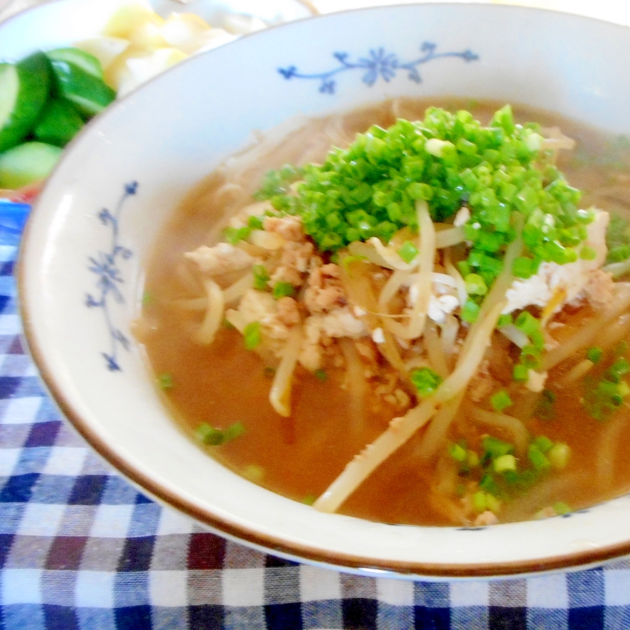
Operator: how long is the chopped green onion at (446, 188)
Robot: approx. 2.9 inches
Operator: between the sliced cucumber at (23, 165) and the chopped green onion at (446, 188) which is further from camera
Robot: the sliced cucumber
